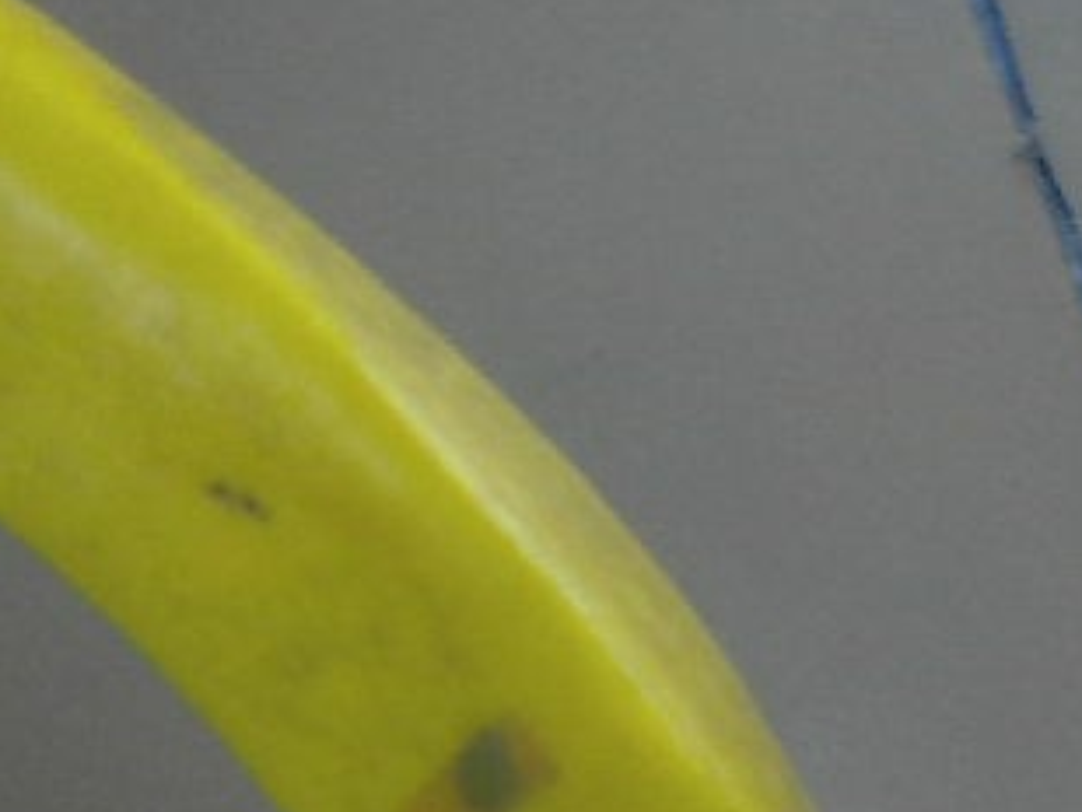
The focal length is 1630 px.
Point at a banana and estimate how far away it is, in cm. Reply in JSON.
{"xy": [516, 750], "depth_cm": 10.8}
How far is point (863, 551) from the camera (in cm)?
36.8
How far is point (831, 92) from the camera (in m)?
0.382
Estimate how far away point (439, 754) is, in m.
0.108
